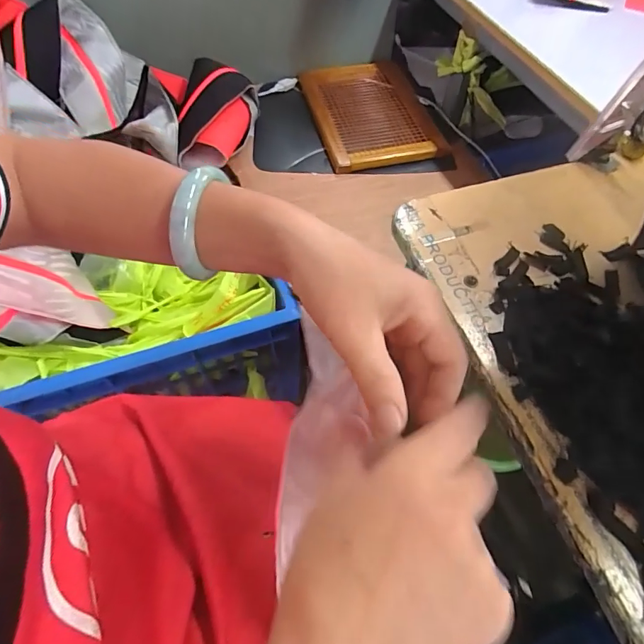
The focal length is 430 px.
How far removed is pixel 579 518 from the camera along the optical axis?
29.4 cm

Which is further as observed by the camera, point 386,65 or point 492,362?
point 386,65

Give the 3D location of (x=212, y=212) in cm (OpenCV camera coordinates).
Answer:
(-6.4, -6.6, 25.4)

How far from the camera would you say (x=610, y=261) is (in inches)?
15.59

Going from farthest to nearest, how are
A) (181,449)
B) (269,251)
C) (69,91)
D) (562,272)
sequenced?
(69,91), (181,449), (562,272), (269,251)

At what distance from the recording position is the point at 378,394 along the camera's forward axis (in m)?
0.220

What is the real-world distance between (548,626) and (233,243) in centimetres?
91.2

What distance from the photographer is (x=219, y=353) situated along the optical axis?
669 millimetres

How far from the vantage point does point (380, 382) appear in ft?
0.721

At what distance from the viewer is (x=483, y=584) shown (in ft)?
0.557

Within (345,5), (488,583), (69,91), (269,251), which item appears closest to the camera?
(488,583)

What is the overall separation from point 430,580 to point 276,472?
37.1cm

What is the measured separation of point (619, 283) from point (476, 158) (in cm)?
54.5

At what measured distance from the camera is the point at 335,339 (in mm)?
229

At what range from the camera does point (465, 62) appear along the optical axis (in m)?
0.762

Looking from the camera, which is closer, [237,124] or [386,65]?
[237,124]

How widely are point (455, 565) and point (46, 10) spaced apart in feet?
3.006

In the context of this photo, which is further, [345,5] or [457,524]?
[345,5]

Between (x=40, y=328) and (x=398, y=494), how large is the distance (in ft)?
2.107

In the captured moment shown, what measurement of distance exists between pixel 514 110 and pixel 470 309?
903mm

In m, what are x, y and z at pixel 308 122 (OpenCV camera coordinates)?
(-0.027, -0.424, 0.872)

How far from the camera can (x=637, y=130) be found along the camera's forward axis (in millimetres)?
419

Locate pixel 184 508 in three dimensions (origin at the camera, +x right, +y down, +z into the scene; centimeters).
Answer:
(-13.9, 18.7, 47.4)
